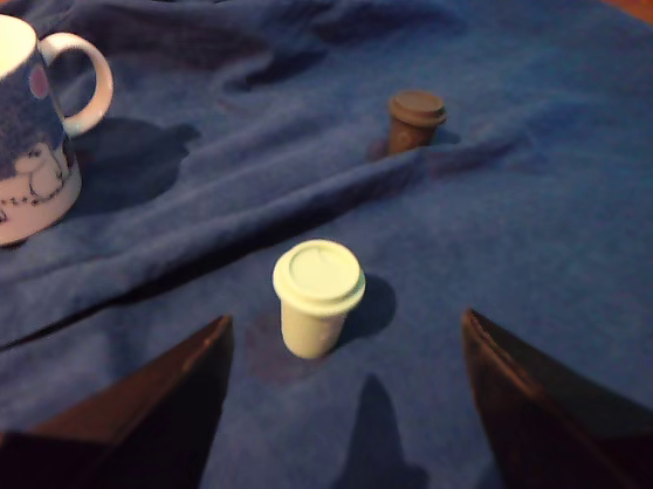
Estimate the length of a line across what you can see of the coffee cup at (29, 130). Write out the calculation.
True size ≈ 9.7 cm
Opposite edges: (29, 26), (29, 236)
Size in the image = 236 - 26 = 210 px
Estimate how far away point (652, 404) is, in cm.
22.1
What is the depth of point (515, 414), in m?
0.096
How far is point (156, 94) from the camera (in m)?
0.363
